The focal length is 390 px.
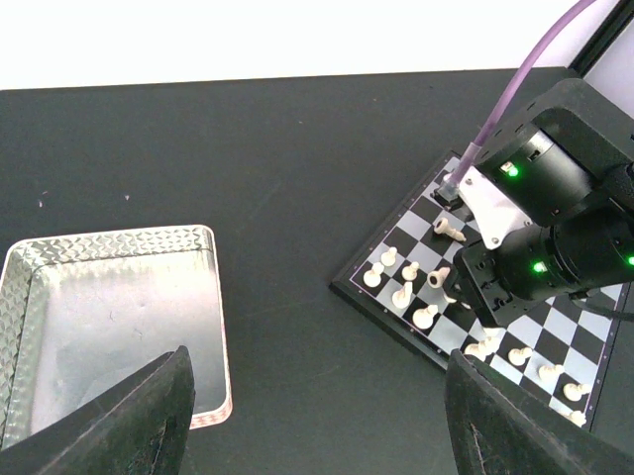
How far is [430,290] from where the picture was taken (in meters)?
0.410

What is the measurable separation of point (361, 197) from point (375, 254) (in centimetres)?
9.3

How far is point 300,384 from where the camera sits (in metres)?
0.353

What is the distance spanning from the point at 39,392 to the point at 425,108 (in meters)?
0.594

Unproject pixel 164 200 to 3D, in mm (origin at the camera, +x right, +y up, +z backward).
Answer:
(-174, 44, -438)

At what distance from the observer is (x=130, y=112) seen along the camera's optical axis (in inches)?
19.88

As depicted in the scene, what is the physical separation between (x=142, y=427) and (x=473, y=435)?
66 millimetres

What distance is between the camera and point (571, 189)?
0.701ft

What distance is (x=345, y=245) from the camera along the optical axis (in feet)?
1.451

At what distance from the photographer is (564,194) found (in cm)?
21.6

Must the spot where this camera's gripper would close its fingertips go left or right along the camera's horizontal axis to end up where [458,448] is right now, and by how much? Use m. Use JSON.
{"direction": "right", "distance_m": 0.031}

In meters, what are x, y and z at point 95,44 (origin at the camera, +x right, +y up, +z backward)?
(-0.297, 0.260, -0.510)

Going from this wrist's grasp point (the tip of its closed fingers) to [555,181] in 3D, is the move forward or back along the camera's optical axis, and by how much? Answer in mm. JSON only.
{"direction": "forward", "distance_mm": 119}

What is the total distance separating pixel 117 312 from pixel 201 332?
0.264 ft

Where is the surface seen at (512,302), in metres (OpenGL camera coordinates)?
(0.150, -0.049, -0.299)

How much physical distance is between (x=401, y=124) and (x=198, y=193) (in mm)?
314

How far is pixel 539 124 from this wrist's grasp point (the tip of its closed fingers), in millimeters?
189

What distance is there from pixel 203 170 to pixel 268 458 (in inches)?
12.63

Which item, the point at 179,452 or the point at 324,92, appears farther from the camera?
the point at 324,92

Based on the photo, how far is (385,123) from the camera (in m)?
0.572

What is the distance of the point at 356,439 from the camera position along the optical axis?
334 millimetres

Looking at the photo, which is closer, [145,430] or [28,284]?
[145,430]

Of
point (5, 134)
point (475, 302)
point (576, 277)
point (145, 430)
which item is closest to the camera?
point (145, 430)

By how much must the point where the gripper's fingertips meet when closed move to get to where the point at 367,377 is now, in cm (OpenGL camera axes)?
(4.5, -9.7, -27.0)

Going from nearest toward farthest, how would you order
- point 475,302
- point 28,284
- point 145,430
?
1. point 145,430
2. point 475,302
3. point 28,284

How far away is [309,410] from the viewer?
0.342 metres

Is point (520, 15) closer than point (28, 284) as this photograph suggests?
No
